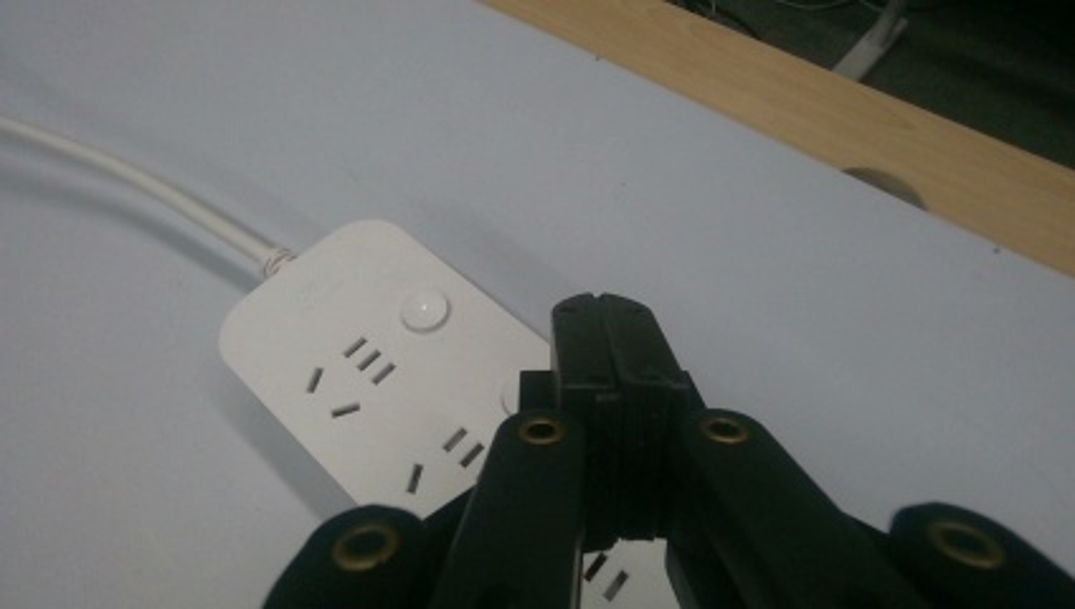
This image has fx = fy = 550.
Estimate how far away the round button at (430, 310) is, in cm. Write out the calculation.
Physical size ≈ 1.4 cm
Endpoints: (401, 310), (447, 310)
Apparent size = 447 − 401 = 46 px
Distance from the camera = focal length × physical size ÷ apparent size = 550 × 1.4 ÷ 46 = 16.7 cm
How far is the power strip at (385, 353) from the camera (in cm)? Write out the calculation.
Physical size ≈ 6.7 cm
Endpoints: (309, 452), (451, 270)
Apparent size = √((451 − 309)² + (452 − 270)²) = 231 px
Distance from the camera = focal length × physical size ÷ apparent size = 550 × 6.7 ÷ 231 = 16.0 cm
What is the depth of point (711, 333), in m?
0.202
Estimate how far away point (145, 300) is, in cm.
20.4
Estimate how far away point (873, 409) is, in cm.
18.8
